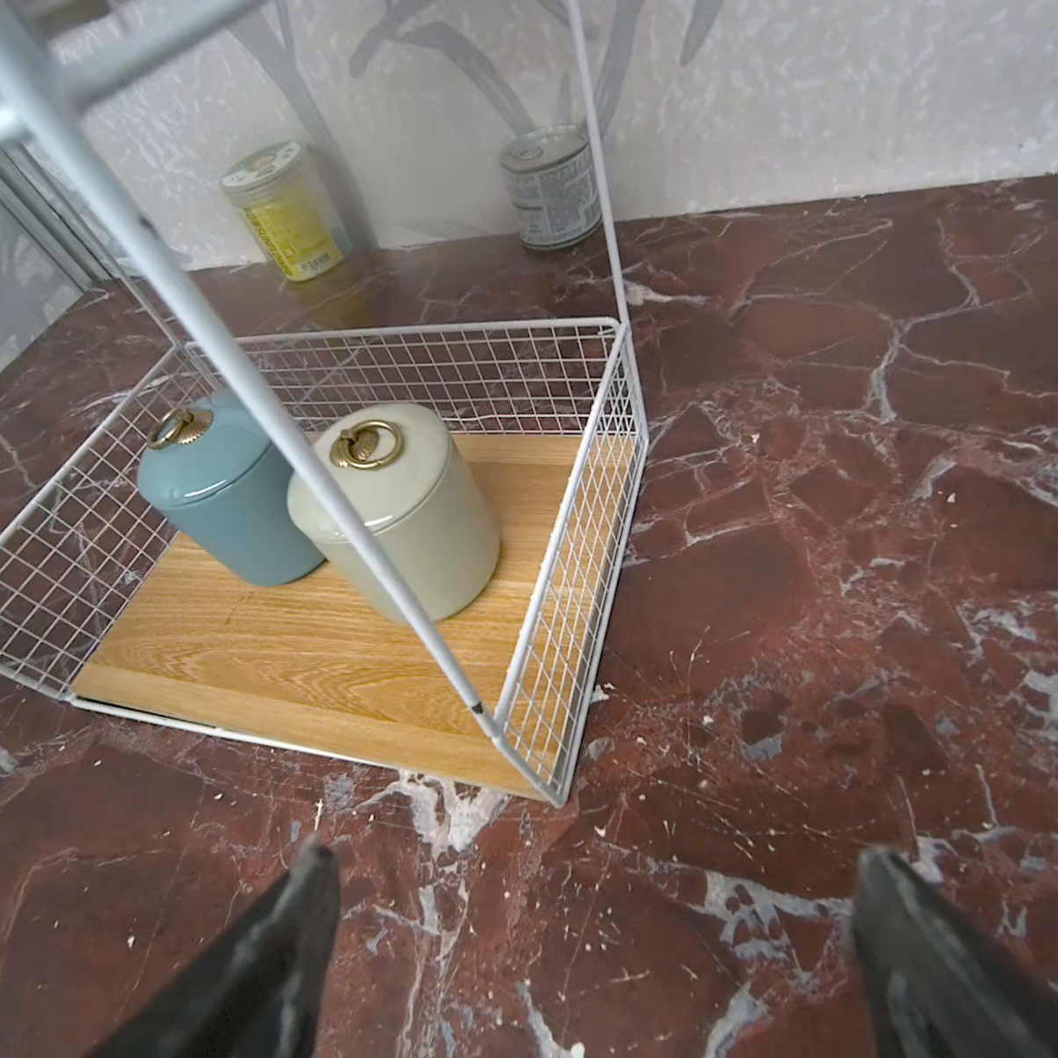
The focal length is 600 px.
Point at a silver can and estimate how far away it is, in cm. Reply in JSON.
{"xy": [545, 160], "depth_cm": 46.3}
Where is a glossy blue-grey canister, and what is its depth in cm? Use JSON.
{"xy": [210, 475], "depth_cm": 28.7}
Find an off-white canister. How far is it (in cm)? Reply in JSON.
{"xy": [386, 450], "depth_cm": 25.4}
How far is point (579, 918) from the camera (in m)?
0.227
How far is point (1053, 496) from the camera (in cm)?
28.2
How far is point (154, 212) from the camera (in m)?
0.651
